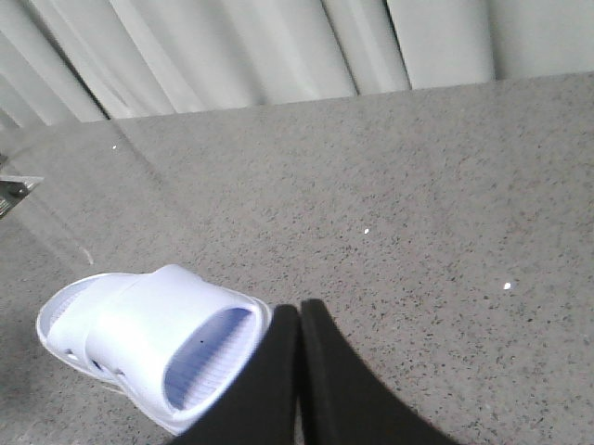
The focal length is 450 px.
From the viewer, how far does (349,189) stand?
1.543ft

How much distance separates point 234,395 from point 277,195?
446 millimetres

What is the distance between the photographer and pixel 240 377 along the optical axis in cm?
8.0

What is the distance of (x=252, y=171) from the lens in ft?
1.90

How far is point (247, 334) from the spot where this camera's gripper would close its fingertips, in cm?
18.1

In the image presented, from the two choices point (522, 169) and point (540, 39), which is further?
point (540, 39)

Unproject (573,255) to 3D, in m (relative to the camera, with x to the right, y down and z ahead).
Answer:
(0.188, 0.029, 0.316)

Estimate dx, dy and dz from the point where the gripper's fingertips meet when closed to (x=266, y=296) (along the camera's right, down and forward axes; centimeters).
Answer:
(-3.1, 4.3, 28.9)

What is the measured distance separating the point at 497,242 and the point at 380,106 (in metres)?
0.27

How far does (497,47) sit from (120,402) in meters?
0.50

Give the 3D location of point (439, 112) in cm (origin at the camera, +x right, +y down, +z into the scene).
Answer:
(15.3, -11.1, 50.3)

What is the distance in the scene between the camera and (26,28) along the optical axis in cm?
88.3

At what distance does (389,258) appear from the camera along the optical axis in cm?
38.1

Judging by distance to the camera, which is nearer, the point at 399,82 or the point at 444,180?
the point at 444,180

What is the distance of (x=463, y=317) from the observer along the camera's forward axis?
1.034 feet

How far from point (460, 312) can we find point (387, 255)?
0.08m

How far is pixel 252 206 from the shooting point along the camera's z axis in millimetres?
520

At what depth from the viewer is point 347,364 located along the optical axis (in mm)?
82

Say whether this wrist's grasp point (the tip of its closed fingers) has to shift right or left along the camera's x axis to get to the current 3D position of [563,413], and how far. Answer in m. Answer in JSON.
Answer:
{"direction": "right", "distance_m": 0.143}

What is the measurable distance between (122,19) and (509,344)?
0.72 meters

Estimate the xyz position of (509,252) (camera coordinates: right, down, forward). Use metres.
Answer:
(0.154, 0.029, 0.338)

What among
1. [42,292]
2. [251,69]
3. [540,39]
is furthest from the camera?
[251,69]

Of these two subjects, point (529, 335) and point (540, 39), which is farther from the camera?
point (540, 39)

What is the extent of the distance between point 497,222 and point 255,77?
0.45 metres

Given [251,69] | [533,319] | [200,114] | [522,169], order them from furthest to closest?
[200,114] → [251,69] → [522,169] → [533,319]

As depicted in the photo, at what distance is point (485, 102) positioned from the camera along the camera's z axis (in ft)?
1.58

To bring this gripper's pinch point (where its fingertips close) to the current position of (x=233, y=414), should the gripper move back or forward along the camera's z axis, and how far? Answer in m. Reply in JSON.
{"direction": "back", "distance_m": 0.049}
